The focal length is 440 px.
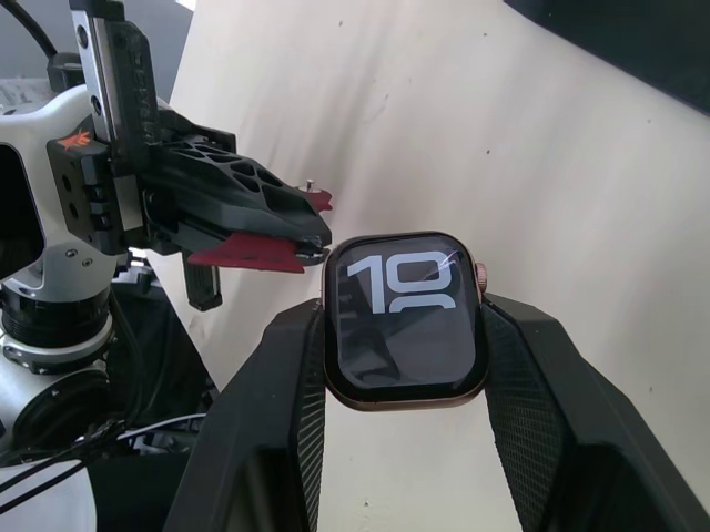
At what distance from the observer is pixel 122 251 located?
14.9 cm

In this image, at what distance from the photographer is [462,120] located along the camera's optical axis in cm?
21.1

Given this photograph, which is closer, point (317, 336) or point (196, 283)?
point (317, 336)

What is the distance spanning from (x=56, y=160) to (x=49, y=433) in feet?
0.827

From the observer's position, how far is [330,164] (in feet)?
0.971

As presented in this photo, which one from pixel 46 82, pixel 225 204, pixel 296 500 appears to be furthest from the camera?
pixel 46 82

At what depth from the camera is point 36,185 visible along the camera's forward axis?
0.154 metres

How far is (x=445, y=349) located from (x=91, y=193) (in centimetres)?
12.3

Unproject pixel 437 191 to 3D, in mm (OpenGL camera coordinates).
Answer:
(41, 35, -215)

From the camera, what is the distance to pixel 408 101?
0.805 ft

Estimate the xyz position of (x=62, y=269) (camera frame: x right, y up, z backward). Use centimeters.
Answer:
(-15.4, -0.4, -22.9)

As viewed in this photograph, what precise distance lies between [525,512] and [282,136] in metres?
0.332

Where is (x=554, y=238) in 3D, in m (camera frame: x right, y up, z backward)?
(0.075, 0.009, -0.163)

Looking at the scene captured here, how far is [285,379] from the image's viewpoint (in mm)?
67

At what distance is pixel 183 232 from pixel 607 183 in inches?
5.74

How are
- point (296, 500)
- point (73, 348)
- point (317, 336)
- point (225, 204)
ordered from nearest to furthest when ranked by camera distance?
point (296, 500), point (317, 336), point (225, 204), point (73, 348)

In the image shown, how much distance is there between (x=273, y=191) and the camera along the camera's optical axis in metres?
0.134

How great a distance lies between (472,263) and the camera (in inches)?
3.84

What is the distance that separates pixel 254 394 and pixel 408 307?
0.041 meters

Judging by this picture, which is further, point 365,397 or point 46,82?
point 46,82

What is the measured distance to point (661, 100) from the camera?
143mm

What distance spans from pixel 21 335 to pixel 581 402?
31.0cm

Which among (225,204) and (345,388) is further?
(225,204)
